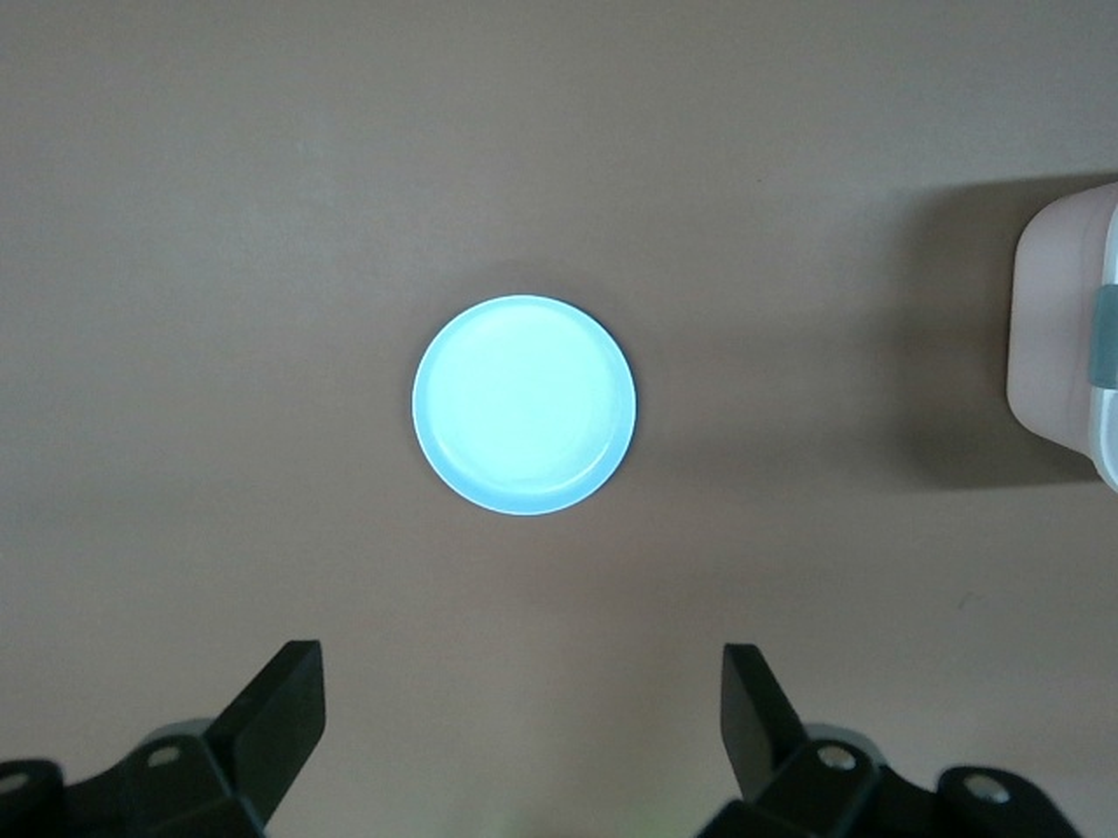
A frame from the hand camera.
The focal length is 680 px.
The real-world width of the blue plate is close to 18.5 centimeters.
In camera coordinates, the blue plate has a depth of 57.8 centimeters.
